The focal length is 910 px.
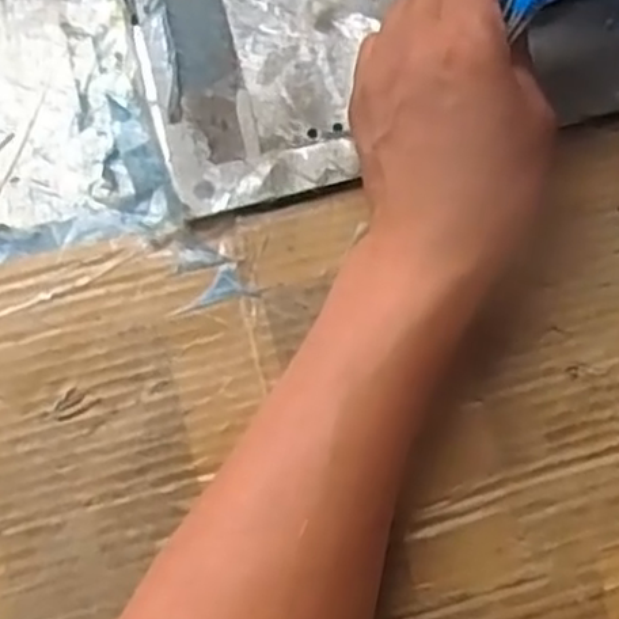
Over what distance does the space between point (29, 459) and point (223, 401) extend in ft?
0.27

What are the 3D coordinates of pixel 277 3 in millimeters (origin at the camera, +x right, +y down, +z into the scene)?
(-15, -150, 437)

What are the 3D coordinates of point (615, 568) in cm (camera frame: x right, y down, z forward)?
(12.2, 10.3, 36.2)

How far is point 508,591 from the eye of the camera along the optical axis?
36.3cm

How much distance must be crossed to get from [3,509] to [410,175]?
212mm

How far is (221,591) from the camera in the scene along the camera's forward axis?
30.7 centimetres

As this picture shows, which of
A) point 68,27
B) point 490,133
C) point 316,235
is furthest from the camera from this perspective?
point 68,27

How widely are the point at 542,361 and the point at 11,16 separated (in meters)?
0.31

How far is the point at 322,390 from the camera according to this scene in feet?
1.10

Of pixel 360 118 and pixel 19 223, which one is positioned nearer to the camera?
pixel 360 118

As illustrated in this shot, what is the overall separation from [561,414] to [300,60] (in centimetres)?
20.2

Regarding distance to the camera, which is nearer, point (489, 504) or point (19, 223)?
point (489, 504)

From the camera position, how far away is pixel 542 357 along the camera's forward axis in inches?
15.13

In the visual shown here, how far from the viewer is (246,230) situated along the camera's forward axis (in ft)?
1.34

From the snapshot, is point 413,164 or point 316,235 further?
point 316,235

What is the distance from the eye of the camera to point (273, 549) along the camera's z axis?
313 millimetres

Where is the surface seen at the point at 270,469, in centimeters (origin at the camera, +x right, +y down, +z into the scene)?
(-1.3, 5.6, 32.8)

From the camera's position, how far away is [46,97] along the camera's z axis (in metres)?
0.44

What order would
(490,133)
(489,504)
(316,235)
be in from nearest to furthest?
(490,133) < (489,504) < (316,235)

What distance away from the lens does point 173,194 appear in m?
0.41

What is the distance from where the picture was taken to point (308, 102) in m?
0.42

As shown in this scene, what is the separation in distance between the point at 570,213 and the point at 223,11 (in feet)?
0.63

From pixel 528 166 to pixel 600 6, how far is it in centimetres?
12.7
